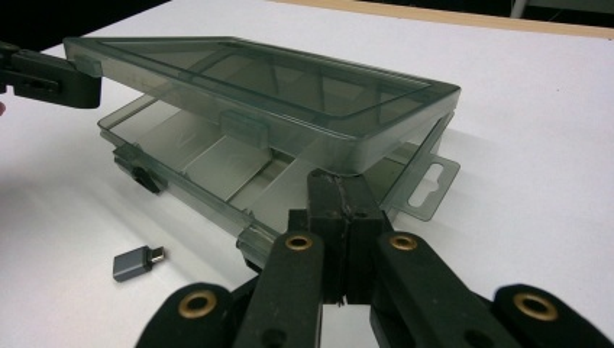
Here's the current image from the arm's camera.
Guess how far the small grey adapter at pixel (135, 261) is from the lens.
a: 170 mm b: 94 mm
a
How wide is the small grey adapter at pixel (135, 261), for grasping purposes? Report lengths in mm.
14 mm
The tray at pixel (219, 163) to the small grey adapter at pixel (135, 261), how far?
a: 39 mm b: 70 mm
b
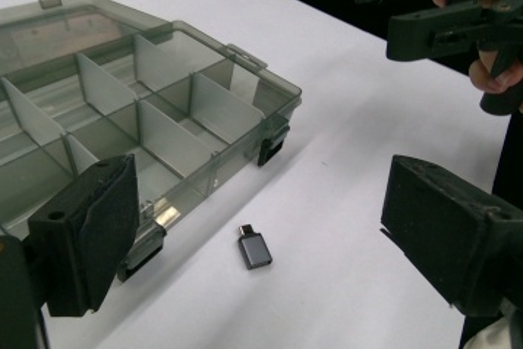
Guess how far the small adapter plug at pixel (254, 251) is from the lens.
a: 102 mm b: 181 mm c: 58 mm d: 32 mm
b
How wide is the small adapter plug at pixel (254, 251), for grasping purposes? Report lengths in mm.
15 mm
